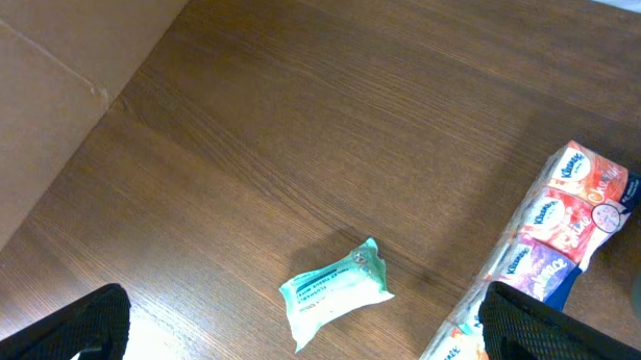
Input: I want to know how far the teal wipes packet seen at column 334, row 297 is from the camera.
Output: 343 millimeters
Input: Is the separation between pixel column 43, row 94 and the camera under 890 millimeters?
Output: Yes
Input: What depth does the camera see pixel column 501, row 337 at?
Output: 76 millimeters
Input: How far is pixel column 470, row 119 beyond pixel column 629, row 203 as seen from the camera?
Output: 108 millimeters
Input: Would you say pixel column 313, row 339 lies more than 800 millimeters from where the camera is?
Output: No
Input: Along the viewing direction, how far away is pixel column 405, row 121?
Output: 426 millimeters
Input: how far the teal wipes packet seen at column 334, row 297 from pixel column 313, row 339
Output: 66 millimeters
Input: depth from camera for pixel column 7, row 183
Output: 448 millimeters
